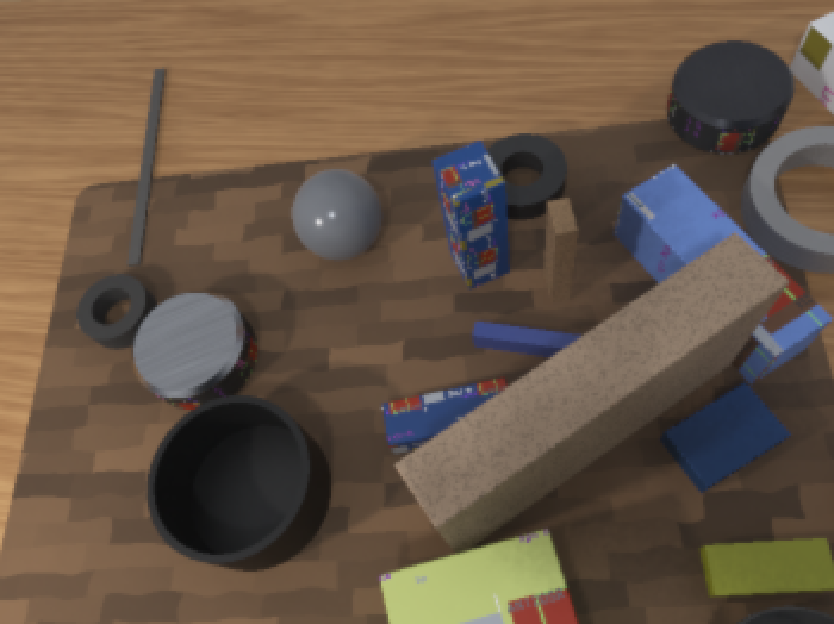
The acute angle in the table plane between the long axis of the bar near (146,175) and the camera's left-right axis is 87 deg.
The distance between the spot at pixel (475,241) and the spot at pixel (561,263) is 0.06 metres.
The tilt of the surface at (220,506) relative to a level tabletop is 0 deg.
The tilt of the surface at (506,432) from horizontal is 0 deg.
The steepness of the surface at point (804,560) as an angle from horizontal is 0 deg.
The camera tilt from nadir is 28 deg.
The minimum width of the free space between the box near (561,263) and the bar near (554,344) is 0.03 metres.
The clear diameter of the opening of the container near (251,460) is 0.10 metres.
